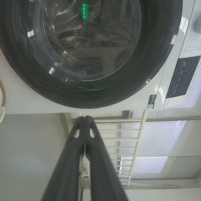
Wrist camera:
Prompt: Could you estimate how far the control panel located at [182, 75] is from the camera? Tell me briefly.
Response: I'd estimate 18.0 in.

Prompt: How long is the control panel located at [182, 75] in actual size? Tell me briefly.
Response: close to 5.8 in

